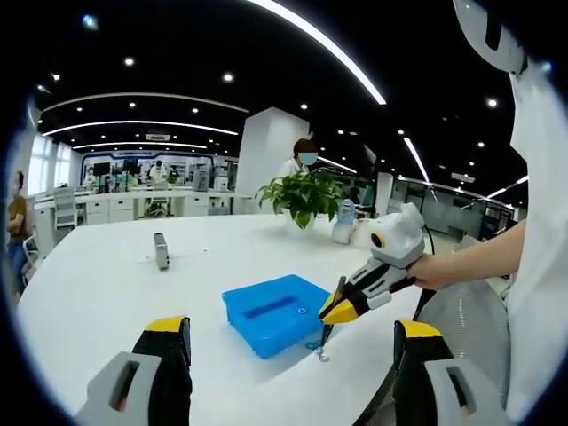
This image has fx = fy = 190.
- Give the depth of the point at x=213, y=299 relative to the camera. [centimetres] Just the number.
= 33.3
- How far is the point at x=253, y=124 from me, looking through this camera, in centimetres? Just the number.
= 321.7
- Is the point at x=249, y=221 out past 200 centimetres from the camera? (yes/no)
= No.
- Is the point at x=383, y=250 nearer the camera than the point at x=360, y=234 is? (yes/no)
= Yes.
- Which sits further from the lens, the point at x=172, y=164 or the point at x=220, y=352?
= point at x=172, y=164
- how far between the point at x=213, y=299 and the point at x=220, y=352
[centimetres] Just the number.
= 14.0
